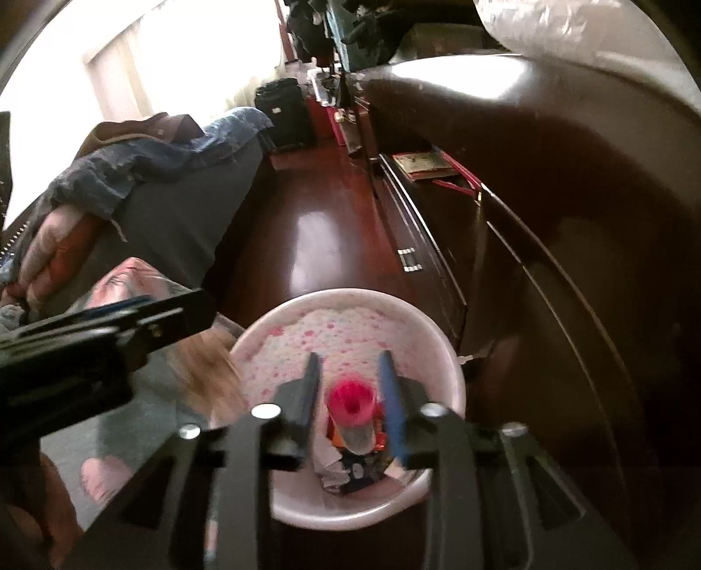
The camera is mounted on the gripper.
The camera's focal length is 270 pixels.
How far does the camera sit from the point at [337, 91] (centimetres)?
123.9 cm
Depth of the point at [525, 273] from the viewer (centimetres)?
14.8 cm
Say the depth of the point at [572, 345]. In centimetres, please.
10.6 cm
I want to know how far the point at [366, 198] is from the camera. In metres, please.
1.359 m
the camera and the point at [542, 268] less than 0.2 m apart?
Yes
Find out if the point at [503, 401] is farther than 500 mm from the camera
No
